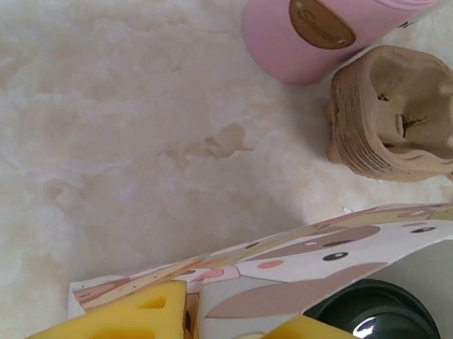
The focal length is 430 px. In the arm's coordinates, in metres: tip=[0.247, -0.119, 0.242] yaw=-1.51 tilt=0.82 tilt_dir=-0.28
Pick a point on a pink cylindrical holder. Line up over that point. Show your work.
Pink cylindrical holder: pixel (284, 37)
Spot straight below the gripper: (85, 286)
Offset right in the image ≈ 0.138 m
Offset up in the image ≈ 0.198 m
Image right, in the arm's axes = (cos(yaw), sin(yaw)) = (cos(-1.51), sin(-1.51)) = (0.061, -0.998)
Image up, in the arm's axes = (-sin(yaw), cos(yaw)) = (0.998, 0.061)
Move = offset right * image right + offset up * image up = 0.138 * (0.061, -0.998) + 0.198 * (0.998, 0.061) = (0.206, -0.126) m
Goal = tip + move = (0.247, -0.119) + (0.206, -0.126) = (0.453, -0.245) m
Distance to move = sqrt(0.206^2 + (-0.126)^2) = 0.241 m
Already lined up (within 0.02 m)? 0.241 >= 0.02, so no
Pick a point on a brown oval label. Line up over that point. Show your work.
Brown oval label: pixel (322, 20)
Spot straight below the gripper: (85, 286)
Offset right in the image ≈ 0.145 m
Offset up in the image ≈ 0.189 m
Image right, in the arm's axes = (cos(yaw), sin(yaw)) = (cos(-1.51), sin(-1.51)) = (0.061, -0.998)
Image up, in the arm's axes = (-sin(yaw), cos(yaw)) = (0.998, 0.061)
Move = offset right * image right + offset up * image up = 0.145 * (0.061, -0.998) + 0.189 * (0.998, 0.061) = (0.197, -0.133) m
Goal = tip + move = (0.247, -0.119) + (0.197, -0.133) = (0.444, -0.252) m
Distance to move = sqrt(0.197^2 + (-0.133)^2) = 0.238 m
Already lined up (within 0.02 m)? 0.238 >= 0.02, so no
